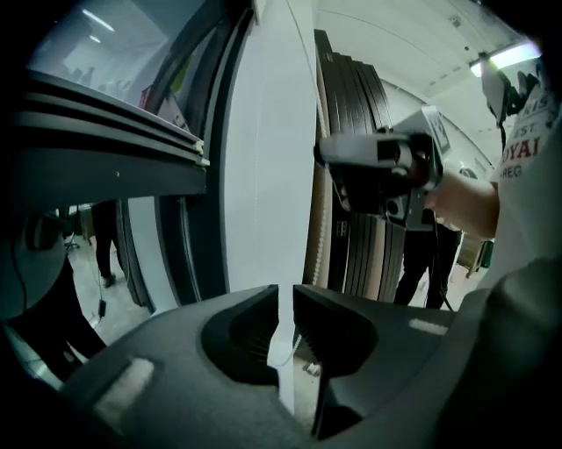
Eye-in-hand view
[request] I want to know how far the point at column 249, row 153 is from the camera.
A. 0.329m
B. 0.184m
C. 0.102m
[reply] A.
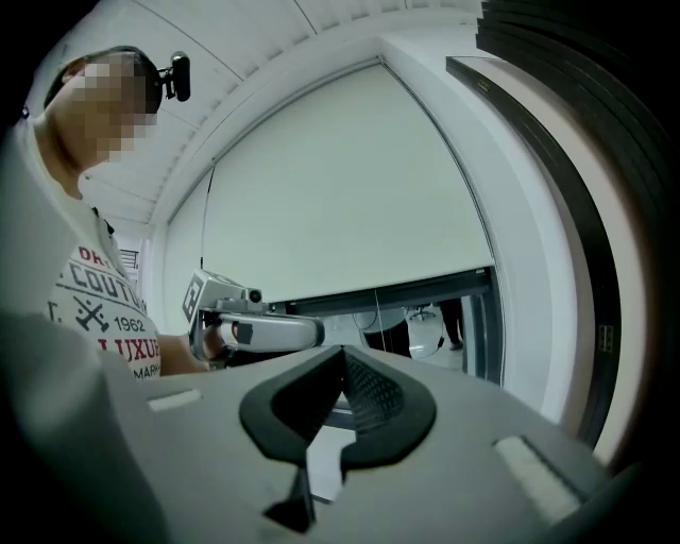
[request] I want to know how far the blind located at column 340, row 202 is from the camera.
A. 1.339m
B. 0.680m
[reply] B.
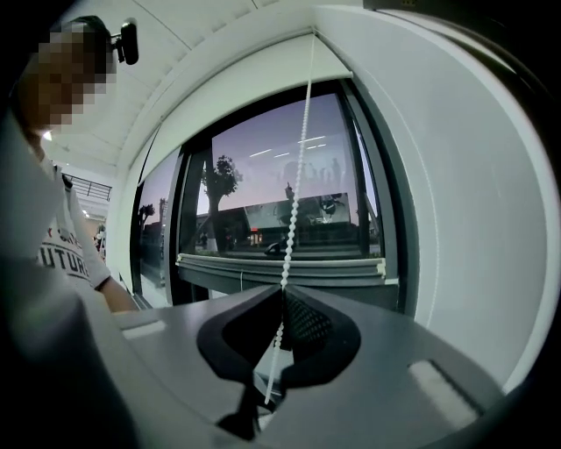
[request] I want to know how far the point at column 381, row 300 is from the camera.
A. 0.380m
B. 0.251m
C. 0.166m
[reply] B.
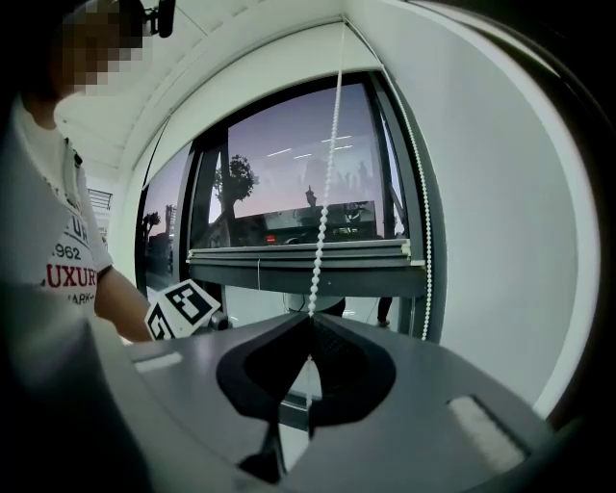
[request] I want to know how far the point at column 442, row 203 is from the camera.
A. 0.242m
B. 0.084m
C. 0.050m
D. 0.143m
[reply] A.
